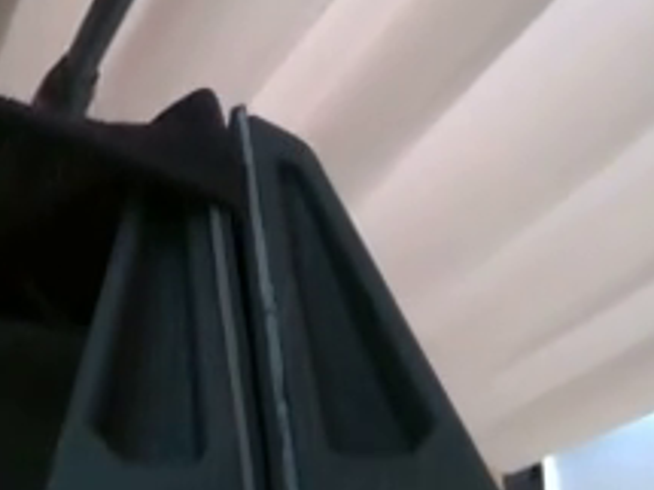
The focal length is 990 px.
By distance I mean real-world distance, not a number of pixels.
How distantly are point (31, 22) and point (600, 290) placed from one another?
0.717 meters

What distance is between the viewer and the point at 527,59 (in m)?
0.883

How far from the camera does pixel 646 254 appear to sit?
1132 millimetres

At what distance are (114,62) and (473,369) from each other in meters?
0.682

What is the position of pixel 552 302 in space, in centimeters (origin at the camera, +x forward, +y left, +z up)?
(123.9, -26.0, -6.7)

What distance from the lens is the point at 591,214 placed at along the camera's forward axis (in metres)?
1.079

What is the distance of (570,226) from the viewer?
3.625ft

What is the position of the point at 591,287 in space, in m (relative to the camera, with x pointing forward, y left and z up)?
(1.201, -0.295, -0.047)

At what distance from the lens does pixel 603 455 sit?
4.798ft

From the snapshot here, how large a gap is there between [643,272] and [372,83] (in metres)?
0.404

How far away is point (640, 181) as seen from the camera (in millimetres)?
1024

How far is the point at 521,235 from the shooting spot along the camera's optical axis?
112.6 centimetres

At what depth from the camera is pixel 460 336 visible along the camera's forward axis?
4.390 ft

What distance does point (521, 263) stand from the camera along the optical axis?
3.853ft

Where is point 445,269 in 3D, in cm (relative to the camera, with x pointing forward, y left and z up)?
(120.2, -13.4, -2.7)
